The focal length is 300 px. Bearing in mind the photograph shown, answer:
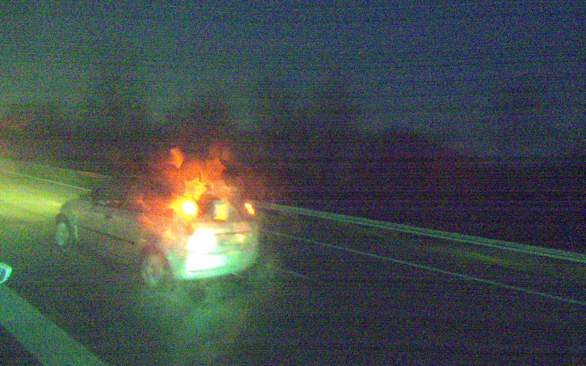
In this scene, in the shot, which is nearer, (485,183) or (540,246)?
(540,246)

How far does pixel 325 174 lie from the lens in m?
21.7

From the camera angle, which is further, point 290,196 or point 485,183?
point 290,196

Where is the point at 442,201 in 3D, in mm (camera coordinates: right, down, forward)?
(8278, 565, 16796)

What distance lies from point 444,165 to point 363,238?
8202 mm

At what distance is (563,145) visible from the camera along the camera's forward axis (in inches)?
770

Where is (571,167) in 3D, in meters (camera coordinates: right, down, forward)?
(14.83, -1.22, 16.12)

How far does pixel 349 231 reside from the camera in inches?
539

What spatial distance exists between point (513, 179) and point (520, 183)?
584 millimetres

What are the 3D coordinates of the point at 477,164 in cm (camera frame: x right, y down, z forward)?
(1154, -165, 1901)

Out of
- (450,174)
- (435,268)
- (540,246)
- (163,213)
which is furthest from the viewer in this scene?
(450,174)

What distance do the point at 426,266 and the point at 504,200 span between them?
12718 mm

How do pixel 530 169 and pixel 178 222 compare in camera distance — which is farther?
pixel 530 169

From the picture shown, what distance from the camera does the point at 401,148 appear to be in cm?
1731

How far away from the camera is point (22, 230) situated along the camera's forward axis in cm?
611

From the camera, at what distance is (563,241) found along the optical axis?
1418cm

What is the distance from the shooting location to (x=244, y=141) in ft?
72.5

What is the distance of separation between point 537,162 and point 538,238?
5.81m

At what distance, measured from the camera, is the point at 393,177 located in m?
18.3

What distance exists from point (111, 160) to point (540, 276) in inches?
1446

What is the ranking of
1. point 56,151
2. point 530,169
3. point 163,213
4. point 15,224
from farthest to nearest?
1. point 56,151
2. point 530,169
3. point 15,224
4. point 163,213

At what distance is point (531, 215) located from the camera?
16.0m

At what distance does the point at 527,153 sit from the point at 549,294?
13245 mm
